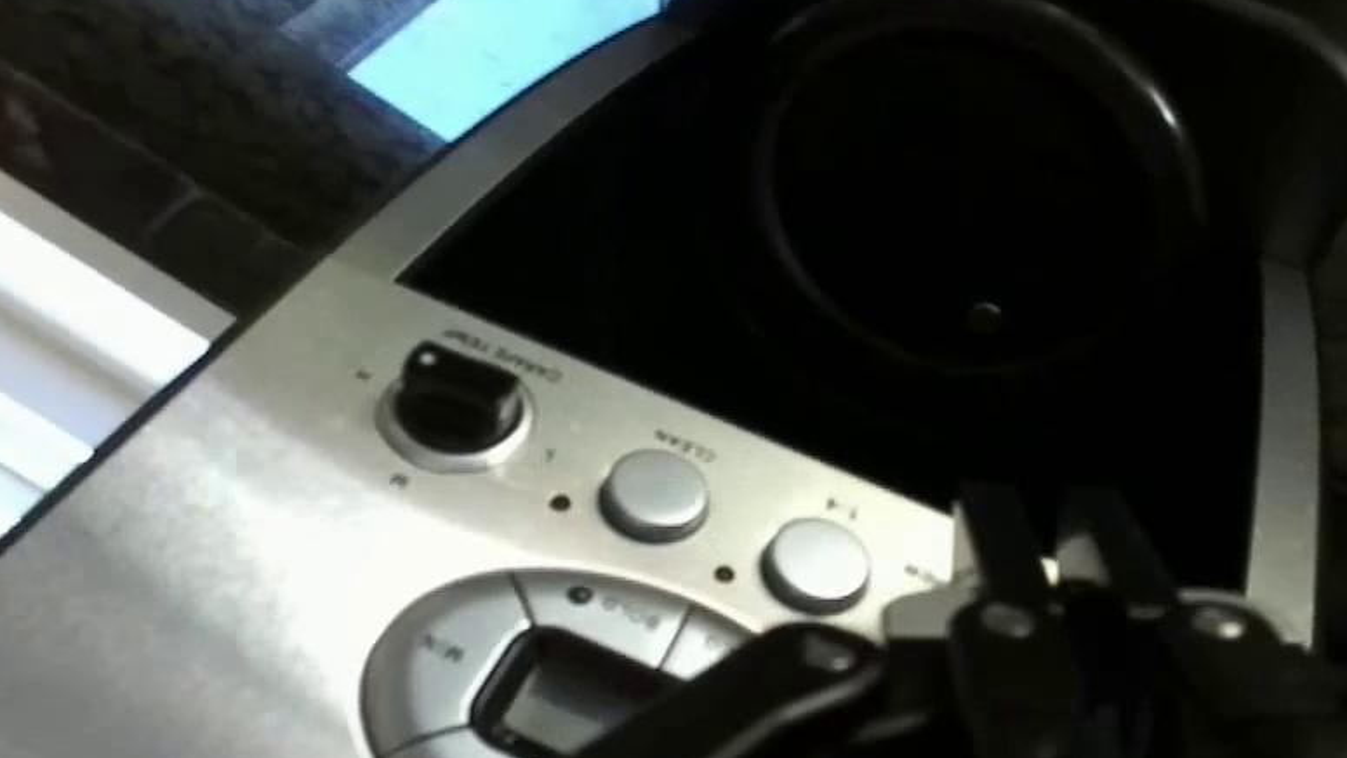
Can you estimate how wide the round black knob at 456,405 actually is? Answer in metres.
The width across the round black knob at 456,405 works out to 0.016 m.
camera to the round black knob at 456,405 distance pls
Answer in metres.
From the look of it, the round black knob at 456,405 is 0.171 m from the camera.
